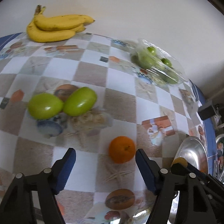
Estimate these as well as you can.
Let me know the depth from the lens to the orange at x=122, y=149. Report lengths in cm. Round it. 13 centimeters
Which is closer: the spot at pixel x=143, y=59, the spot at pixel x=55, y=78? the spot at pixel x=55, y=78
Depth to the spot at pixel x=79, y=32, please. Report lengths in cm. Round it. 28 centimeters
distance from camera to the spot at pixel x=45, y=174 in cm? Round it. 6 centimeters
